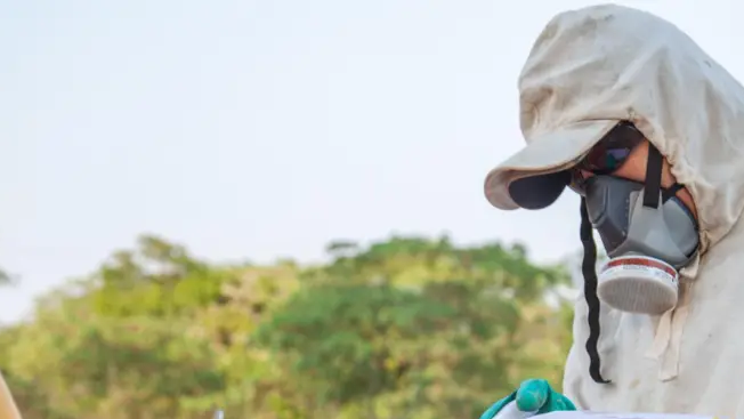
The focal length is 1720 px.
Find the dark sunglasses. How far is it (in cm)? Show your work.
Position in the image: (606, 154)
Endpoints: (568, 187), (637, 129)
Size in pixels = sqrt((637 - 568)^2 + (187 - 129)^2) = 90 px
True size ≈ 8.4 cm
Depth = focal length * true size / size in pixels = 1720 * 8.4 / 90 = 160.5 cm
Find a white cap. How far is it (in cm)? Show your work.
Position in the image: (542, 164)
Endpoints: (491, 203), (616, 119)
Size in pixels = sqrt((616 - 491)^2 + (203 - 119)^2) = 151 px
True size ≈ 13.9 cm
Depth = focal length * true size / size in pixels = 1720 * 13.9 / 151 = 158.3 cm
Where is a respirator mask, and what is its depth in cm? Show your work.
Position in the image: (639, 238)
Endpoints: (651, 144), (654, 314)
Size in pixels = sqrt((654 - 651)^2 + (314 - 144)^2) = 170 px
True size ≈ 15.7 cm
Depth = focal length * true size / size in pixels = 1720 * 15.7 / 170 = 158.8 cm
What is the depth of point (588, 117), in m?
1.59
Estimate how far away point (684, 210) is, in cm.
159.4
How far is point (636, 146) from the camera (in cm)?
159.6
